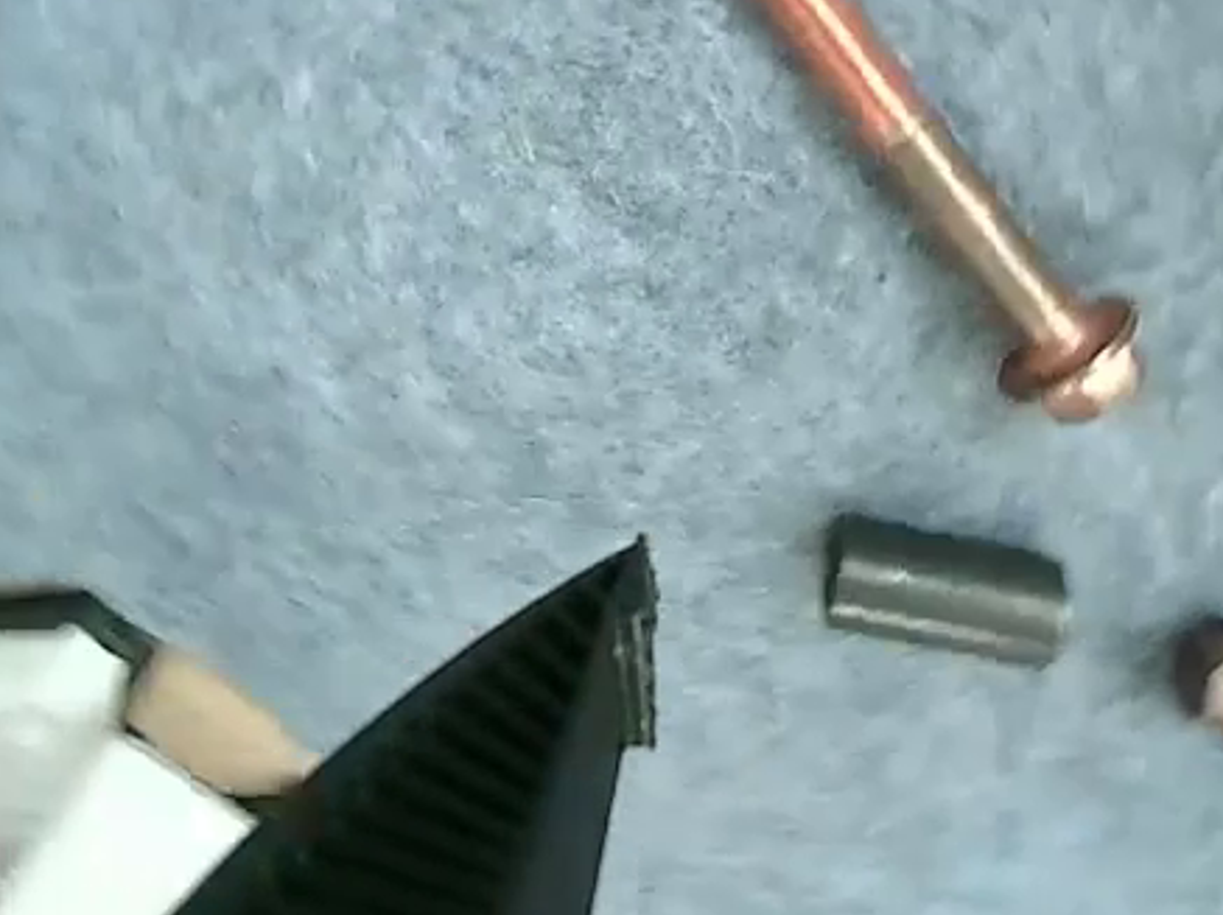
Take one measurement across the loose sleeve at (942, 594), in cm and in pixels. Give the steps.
Real span ≈ 1.7 cm
Opposite edges: (932, 645), (954, 535)
Span in pixels = sqrt((954 - 932)^2 + (645 - 535)^2) = 112 px
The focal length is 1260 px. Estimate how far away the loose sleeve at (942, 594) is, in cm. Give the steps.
Depth = focal length * real span / span in pixels = 1260 * 1.7 / 112 = 19.1 cm
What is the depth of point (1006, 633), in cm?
18.4
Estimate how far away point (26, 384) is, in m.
0.200
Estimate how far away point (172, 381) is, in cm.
19.7
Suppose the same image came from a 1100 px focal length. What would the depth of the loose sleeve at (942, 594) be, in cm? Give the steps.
Depth = focal length * real span / span in pixels = 1100 * 1.7 / 112 = 16.7 cm
